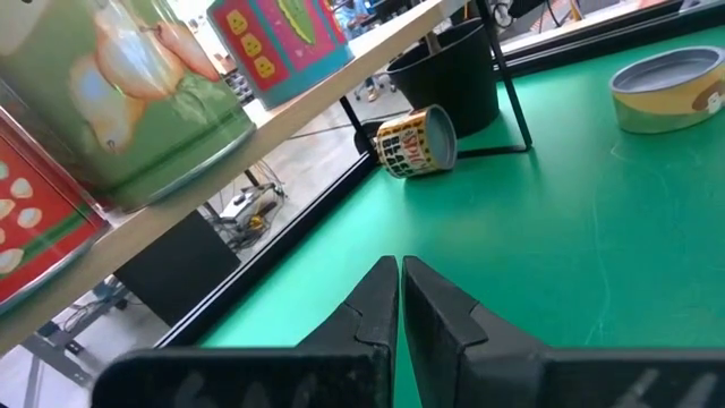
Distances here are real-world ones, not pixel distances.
The segment joining point (627, 168) and point (20, 252) has a length of 308 millimetres.
The segment joining point (675, 230) and point (60, 367) has a length of 3092 millimetres.
As the crow flies, point (193, 82) to point (671, 294) is 218 millimetres.
The camera is separated from point (671, 294) by 162 millimetres.
Point (207, 232) sits 2363 millimetres from the camera.
By my estimate, point (193, 82) is 133 millimetres from the camera.
The depth of point (20, 252) is 105 millimetres.
The estimated depth of point (60, 367) from the camera is 2267 millimetres.
